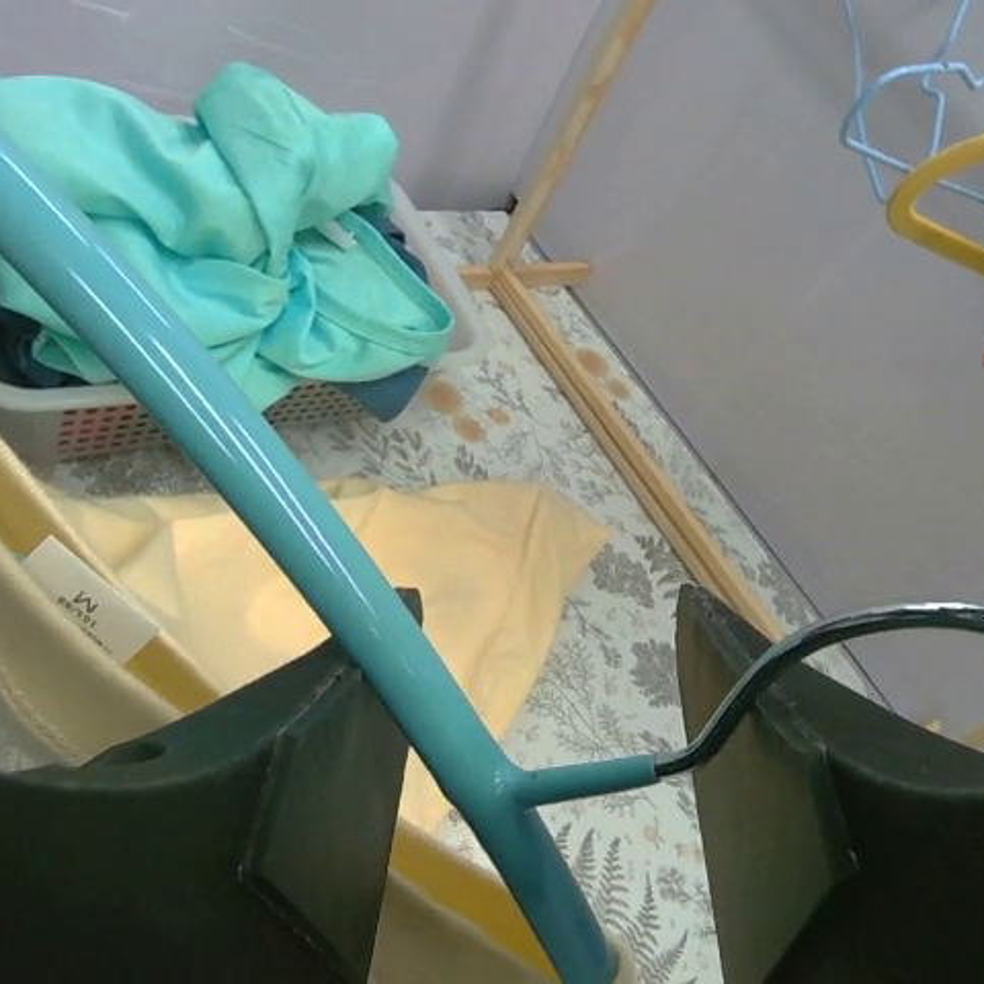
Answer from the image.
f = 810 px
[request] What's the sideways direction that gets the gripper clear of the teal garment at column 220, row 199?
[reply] Right.
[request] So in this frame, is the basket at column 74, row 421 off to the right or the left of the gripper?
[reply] Left.
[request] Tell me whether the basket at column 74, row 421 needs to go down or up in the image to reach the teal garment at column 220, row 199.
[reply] Up.
